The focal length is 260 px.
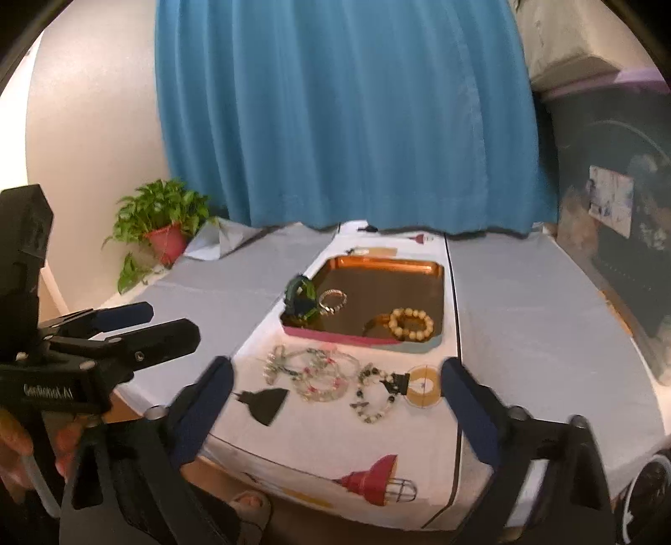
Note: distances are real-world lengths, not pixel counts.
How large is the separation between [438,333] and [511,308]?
0.148 metres

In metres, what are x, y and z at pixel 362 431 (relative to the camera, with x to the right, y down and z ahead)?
(0.027, 0.153, 0.236)

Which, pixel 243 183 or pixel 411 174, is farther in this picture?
pixel 243 183

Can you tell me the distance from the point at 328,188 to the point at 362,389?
605 millimetres

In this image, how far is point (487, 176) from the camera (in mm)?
525

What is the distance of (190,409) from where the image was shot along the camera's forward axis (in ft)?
0.220

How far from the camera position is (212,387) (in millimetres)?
83

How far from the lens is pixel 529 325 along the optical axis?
1.032ft

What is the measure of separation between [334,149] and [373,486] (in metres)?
0.765

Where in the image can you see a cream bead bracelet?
[411, 324]

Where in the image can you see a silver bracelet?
(332, 301)

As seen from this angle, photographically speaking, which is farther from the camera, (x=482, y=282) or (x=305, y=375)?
(x=482, y=282)

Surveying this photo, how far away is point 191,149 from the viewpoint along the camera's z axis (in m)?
0.737

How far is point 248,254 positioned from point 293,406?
0.563 meters

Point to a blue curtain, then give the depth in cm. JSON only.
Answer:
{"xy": [344, 118], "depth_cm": 62.6}

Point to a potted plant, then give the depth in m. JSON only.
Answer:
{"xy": [162, 222], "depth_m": 0.691}

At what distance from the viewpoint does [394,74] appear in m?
0.474

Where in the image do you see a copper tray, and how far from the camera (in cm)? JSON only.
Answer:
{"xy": [436, 268], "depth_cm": 50.0}

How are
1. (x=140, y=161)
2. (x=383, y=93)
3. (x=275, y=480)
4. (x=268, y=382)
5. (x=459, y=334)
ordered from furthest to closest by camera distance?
(x=140, y=161)
(x=383, y=93)
(x=459, y=334)
(x=268, y=382)
(x=275, y=480)

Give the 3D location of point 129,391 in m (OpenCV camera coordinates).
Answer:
(-0.356, 0.186, 0.309)

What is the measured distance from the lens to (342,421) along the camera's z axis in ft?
0.818

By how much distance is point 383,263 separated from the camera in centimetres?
55.1

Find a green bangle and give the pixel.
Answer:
[300, 297]
